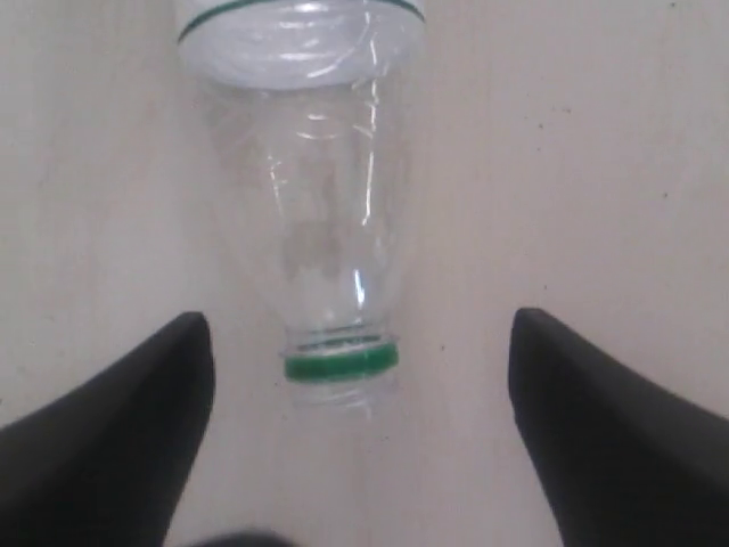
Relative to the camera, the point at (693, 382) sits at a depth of 0.176 m.
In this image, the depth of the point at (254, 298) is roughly 0.182 m.
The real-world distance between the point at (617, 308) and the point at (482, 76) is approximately 0.087 m.
